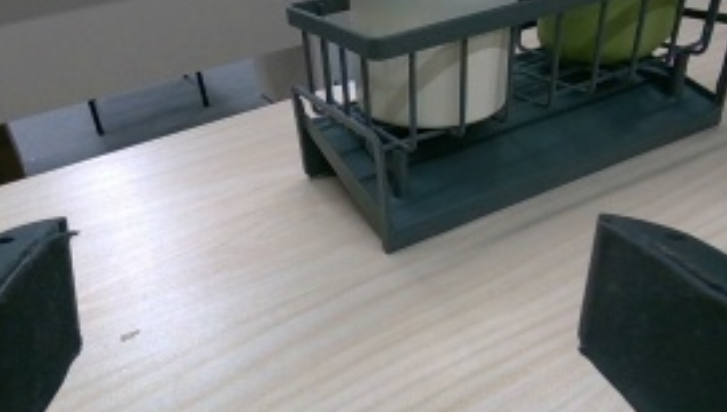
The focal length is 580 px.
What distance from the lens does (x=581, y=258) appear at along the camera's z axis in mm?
279

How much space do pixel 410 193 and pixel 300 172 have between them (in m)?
0.094

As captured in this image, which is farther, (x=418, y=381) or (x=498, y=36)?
(x=498, y=36)

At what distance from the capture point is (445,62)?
268 millimetres

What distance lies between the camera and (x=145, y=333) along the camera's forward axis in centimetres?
24.7

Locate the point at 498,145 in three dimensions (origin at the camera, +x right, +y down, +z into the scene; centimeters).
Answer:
(7.1, -3.3, 32.6)

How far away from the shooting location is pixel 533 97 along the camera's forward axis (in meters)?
0.355

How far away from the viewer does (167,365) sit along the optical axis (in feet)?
0.756

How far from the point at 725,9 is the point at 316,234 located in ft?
1.665

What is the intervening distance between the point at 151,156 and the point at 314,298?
20.6cm

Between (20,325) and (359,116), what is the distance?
23.8 centimetres

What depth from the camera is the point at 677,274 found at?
8.2 cm

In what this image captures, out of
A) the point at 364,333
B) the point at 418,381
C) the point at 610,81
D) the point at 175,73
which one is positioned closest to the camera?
the point at 418,381

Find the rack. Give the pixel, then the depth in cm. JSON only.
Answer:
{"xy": [522, 145], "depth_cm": 32.7}

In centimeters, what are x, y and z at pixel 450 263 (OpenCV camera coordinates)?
(4.0, 2.7, 28.1)

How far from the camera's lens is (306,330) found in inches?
9.67

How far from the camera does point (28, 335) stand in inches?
2.88

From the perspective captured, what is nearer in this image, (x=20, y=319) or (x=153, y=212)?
(x=20, y=319)
